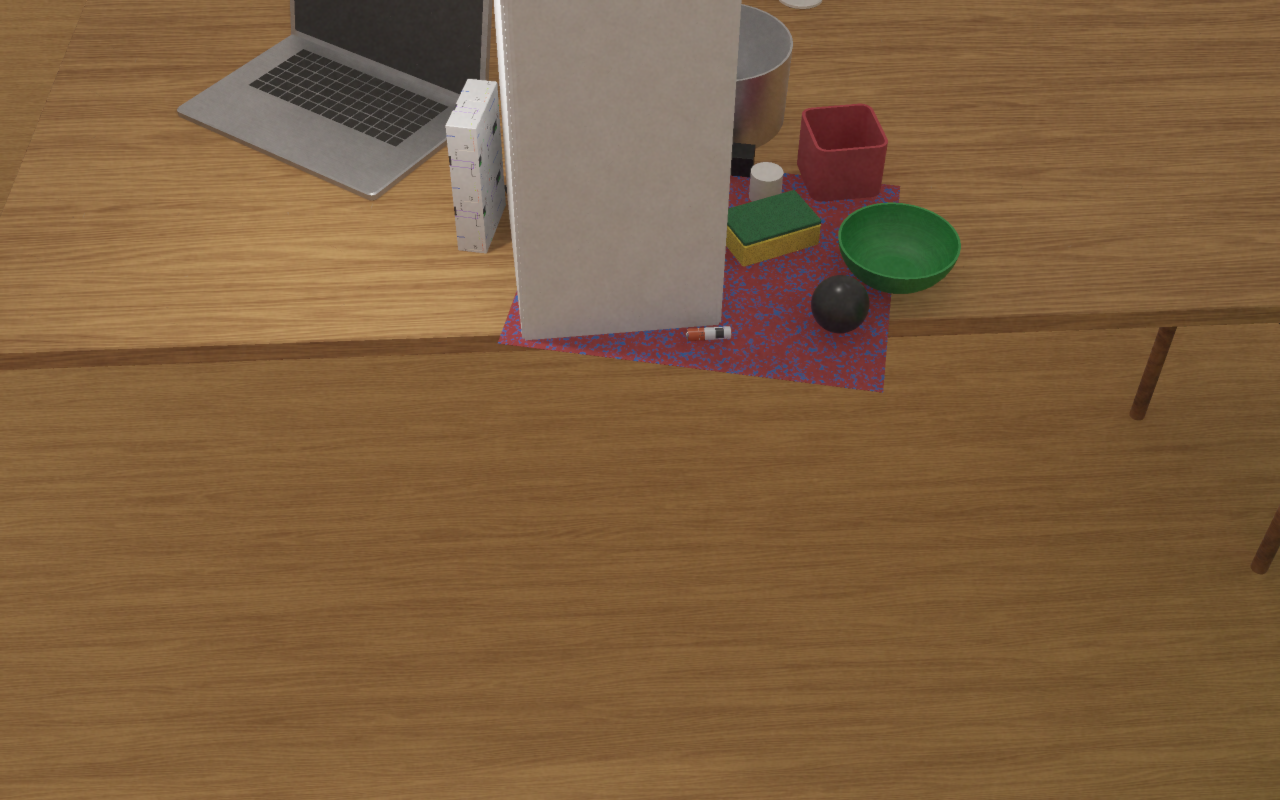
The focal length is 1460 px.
### i need the depth for the laptop at column 354, row 88
Tell me briefly.
Around 6.6 ft.

### Quick one: depth of the surface at column 852, row 609? Tell me briefly.
Maybe 7.9 ft.

### Find the distance between the ball at column 840, row 304 and the camera. Tell me briefly.
5.4 ft or so.

### How far away does the battery at column 708, row 333 sit from the point where this was shot? Tell me briefly.
Estimated at 5.5 ft.

### For the cylinder at column 765, row 180 and the surface at column 1240, row 411, which is farther from the camera? Tell me briefly.
It's the surface at column 1240, row 411.

### Which one is closer up, the surface at column 1005, row 670 or the surface at column 737, row 127? Tell me briefly.
The surface at column 737, row 127, I think.

### I want to know how far the surface at column 477, row 489 is from the camera. Tell me briefly.
Its depth is about 8.4 ft.

